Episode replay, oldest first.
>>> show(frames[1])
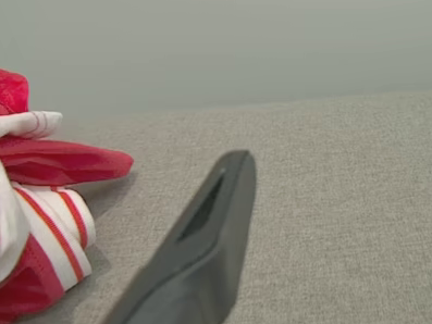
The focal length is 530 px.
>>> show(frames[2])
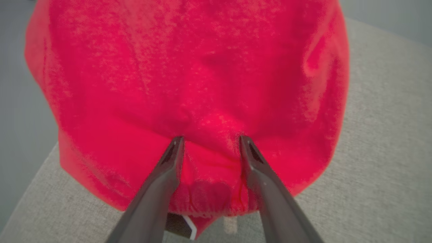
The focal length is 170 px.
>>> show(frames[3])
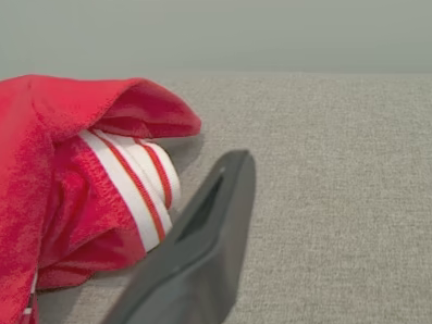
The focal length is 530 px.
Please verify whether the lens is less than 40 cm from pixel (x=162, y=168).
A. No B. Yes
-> B
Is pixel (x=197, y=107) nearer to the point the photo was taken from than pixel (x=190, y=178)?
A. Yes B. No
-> B
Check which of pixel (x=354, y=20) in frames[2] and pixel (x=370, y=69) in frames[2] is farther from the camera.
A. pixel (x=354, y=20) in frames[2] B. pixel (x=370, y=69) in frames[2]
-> A
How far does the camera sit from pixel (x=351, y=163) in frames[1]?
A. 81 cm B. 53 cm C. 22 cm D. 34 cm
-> D
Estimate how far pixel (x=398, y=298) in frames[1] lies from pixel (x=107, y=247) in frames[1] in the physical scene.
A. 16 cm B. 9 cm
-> A
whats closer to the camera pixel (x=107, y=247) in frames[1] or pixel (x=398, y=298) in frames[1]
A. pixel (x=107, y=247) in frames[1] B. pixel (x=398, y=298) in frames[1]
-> B
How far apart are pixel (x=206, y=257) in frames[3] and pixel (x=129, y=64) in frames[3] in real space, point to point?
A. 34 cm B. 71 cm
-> B
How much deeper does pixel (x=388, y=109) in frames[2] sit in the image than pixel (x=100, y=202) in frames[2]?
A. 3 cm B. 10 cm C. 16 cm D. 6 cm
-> A
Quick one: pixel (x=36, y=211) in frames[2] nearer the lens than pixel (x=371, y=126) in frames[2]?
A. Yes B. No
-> A
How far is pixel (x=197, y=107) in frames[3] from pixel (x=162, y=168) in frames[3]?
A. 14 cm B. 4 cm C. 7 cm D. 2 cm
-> A
